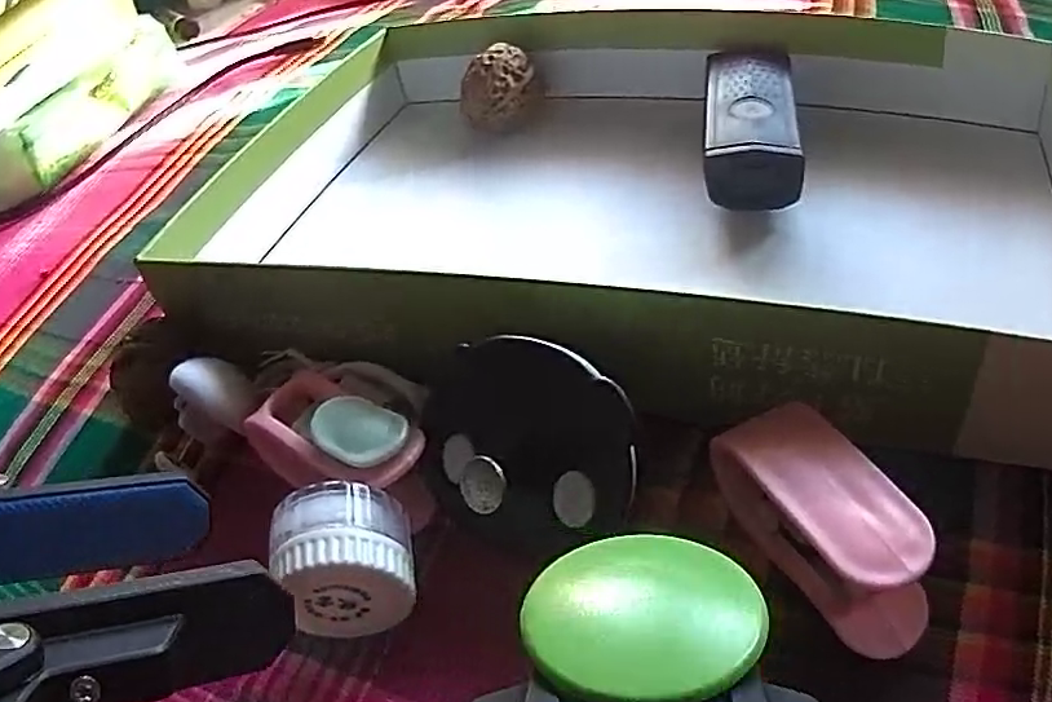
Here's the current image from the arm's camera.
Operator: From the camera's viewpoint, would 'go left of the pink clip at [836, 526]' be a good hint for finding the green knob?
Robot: Yes
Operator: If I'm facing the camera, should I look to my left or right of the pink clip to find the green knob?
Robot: Right
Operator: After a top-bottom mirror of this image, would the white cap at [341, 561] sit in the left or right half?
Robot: Left
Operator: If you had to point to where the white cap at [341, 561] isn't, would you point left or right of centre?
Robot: Right
